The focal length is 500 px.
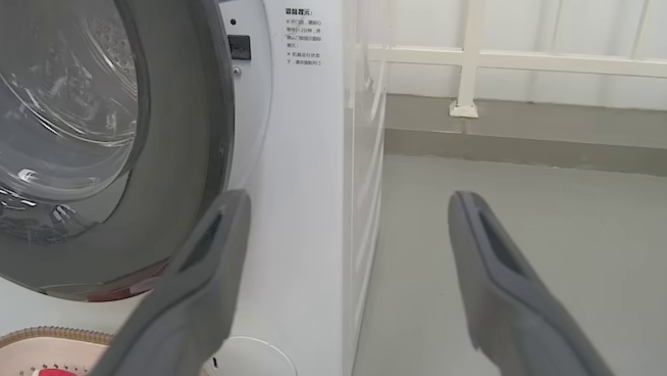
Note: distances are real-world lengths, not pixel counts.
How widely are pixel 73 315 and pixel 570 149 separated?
1.092 metres

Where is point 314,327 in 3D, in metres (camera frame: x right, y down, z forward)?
(-0.021, 0.149, 0.550)

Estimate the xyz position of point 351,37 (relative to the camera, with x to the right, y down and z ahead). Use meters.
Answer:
(0.014, -0.126, 0.411)

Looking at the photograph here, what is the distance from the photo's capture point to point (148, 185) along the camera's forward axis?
0.459 m

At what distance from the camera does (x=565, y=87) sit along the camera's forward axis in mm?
1353

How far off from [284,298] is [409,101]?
0.975 metres

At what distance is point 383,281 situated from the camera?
0.857 metres

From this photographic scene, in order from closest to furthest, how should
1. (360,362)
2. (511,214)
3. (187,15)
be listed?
(187,15) < (360,362) < (511,214)

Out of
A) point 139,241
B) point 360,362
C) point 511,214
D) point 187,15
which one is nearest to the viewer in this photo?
point 187,15

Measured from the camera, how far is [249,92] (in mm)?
446

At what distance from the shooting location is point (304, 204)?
475 mm

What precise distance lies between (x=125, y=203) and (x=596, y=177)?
3.599ft

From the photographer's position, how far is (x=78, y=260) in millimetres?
527

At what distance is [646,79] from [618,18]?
7.69 inches

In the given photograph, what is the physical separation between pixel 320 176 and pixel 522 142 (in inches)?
35.33

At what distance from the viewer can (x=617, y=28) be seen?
1232 millimetres

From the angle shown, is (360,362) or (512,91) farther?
(512,91)

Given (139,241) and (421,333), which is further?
(421,333)

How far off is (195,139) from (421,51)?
996 mm

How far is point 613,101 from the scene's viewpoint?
1.348 metres

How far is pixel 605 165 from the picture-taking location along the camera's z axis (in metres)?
1.212

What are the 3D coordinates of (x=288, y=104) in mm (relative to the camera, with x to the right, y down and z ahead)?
(-40, -72, 427)
